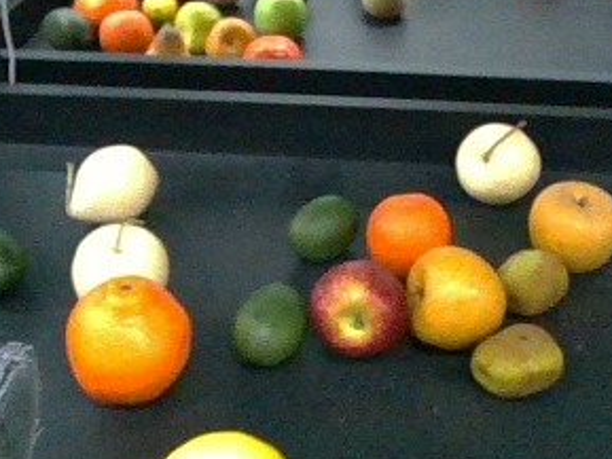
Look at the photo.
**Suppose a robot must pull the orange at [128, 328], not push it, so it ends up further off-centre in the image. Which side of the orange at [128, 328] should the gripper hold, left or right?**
left

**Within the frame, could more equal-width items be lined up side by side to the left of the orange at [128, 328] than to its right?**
no

